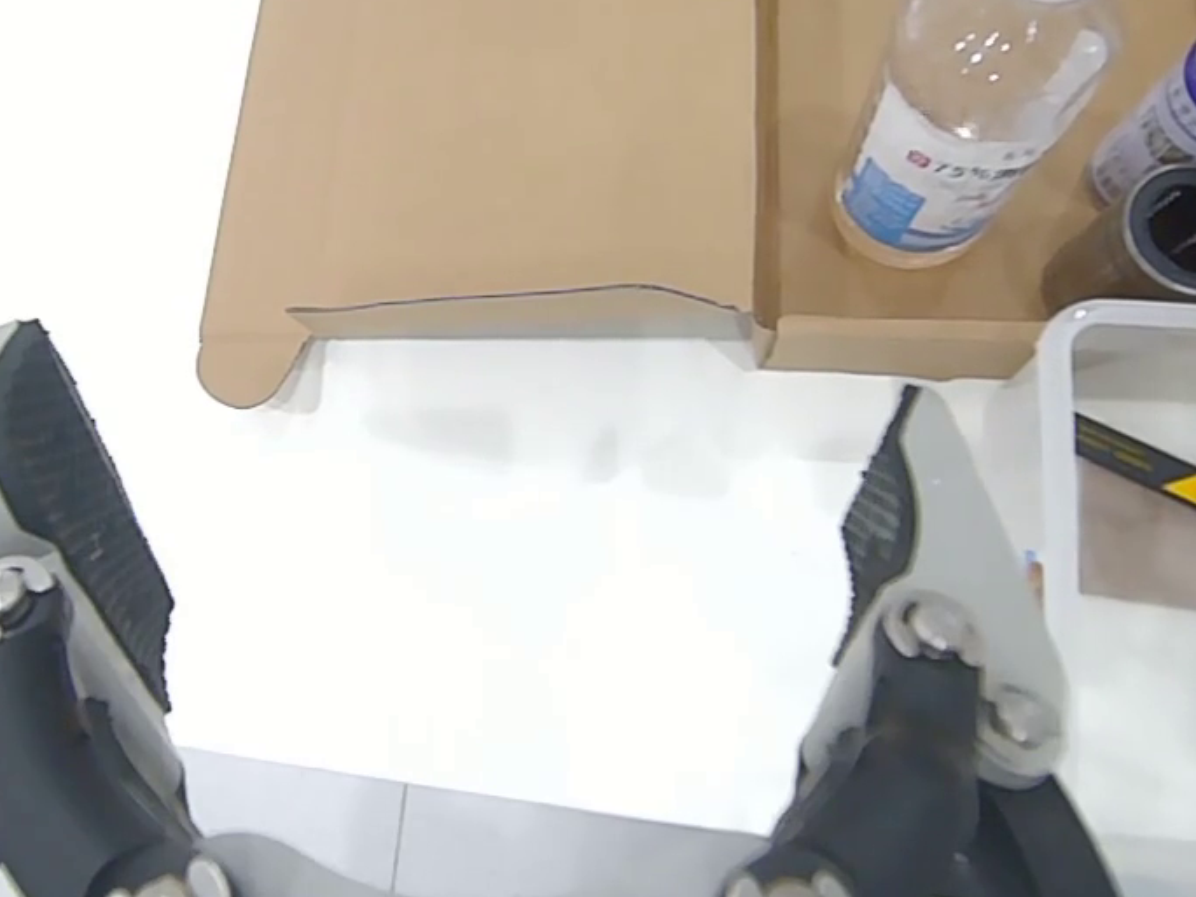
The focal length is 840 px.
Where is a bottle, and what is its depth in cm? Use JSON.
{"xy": [1006, 34], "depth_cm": 23.2}
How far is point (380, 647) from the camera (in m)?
0.379
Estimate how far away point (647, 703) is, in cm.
35.2
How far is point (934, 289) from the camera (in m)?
0.366
